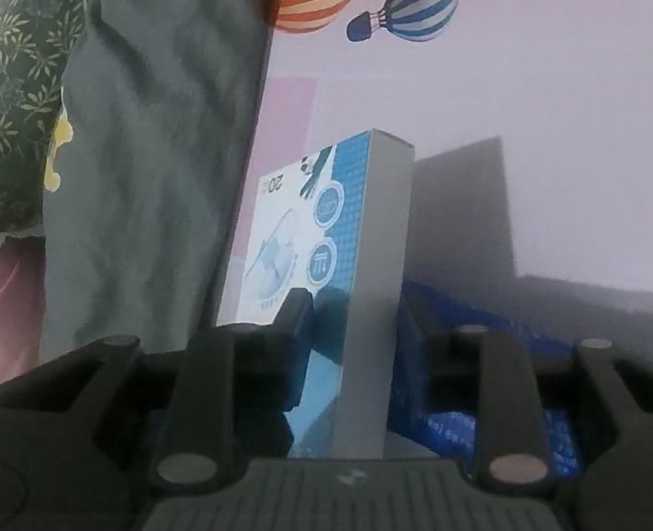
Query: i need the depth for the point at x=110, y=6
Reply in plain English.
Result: The picture puts the point at x=110, y=6 at a depth of 29.3 cm.
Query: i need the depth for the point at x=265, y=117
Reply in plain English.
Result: The picture puts the point at x=265, y=117 at a depth of 27.9 cm.
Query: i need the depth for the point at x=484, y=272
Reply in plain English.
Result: The picture puts the point at x=484, y=272 at a depth of 19.5 cm.
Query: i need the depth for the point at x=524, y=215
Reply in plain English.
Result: The picture puts the point at x=524, y=215 at a depth of 18.3 cm.
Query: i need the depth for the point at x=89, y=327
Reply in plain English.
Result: The picture puts the point at x=89, y=327 at a depth of 30.3 cm.
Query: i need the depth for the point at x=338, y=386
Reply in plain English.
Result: The picture puts the point at x=338, y=386 at a depth of 13.0 cm.
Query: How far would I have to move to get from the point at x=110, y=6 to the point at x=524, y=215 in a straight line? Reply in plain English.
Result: The estimated distance from the point at x=524, y=215 to the point at x=110, y=6 is 26.5 cm.
